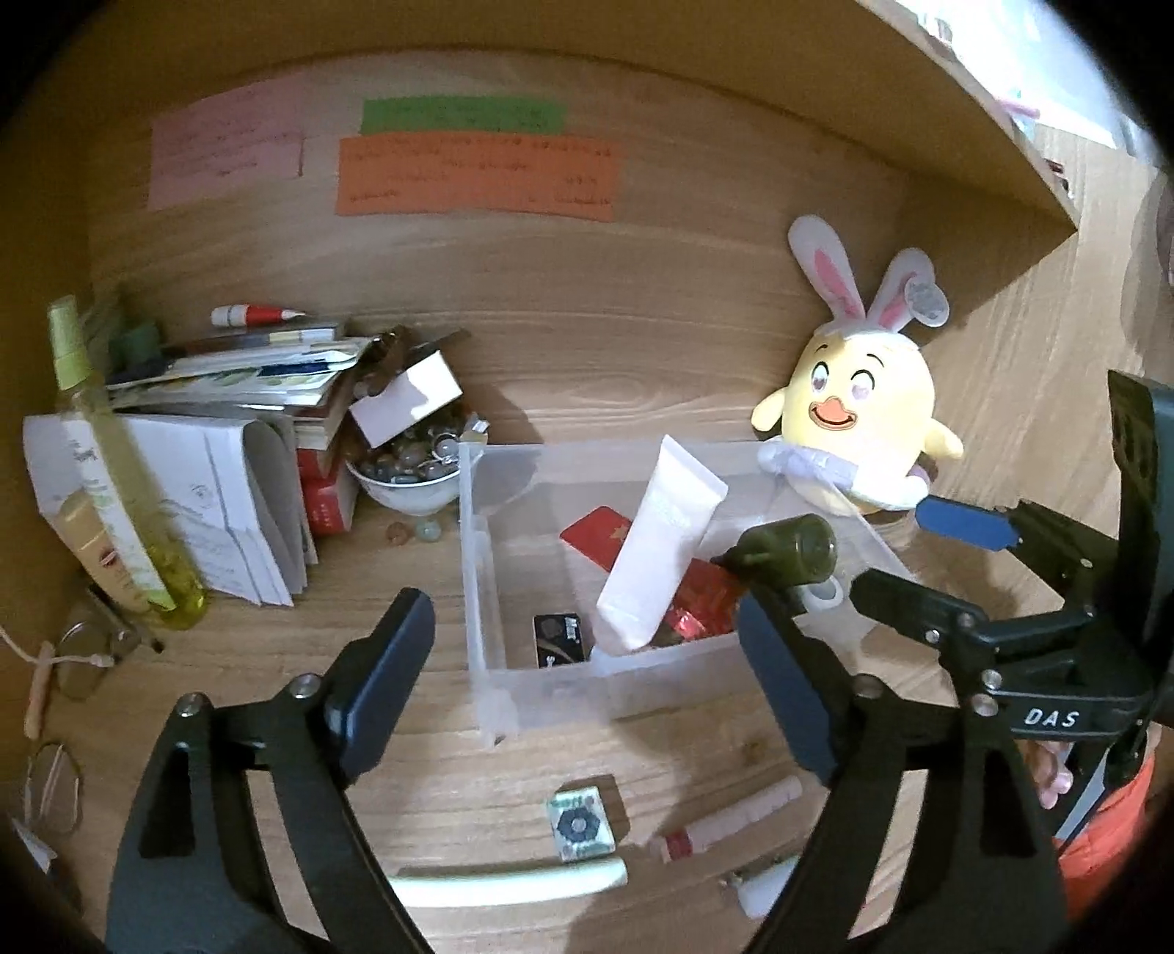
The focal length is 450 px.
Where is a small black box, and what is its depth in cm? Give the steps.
Location: (562, 639)
Opposite edges: (535, 642), (582, 636)
Size in pixels = √((582 - 535)² + (642 - 636)²) = 47 px
True size ≈ 2.7 cm
Depth = focal length · true size / size in pixels = 450 · 2.7 / 47 = 25.9 cm
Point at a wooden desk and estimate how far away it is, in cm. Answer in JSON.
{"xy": [382, 588], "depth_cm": 27.0}
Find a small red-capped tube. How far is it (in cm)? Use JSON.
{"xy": [727, 819], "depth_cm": 16.6}
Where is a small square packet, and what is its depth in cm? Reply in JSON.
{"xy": [580, 824], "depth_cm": 15.9}
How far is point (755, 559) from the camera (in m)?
0.258
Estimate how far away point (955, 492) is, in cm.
33.3
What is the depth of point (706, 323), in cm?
38.7
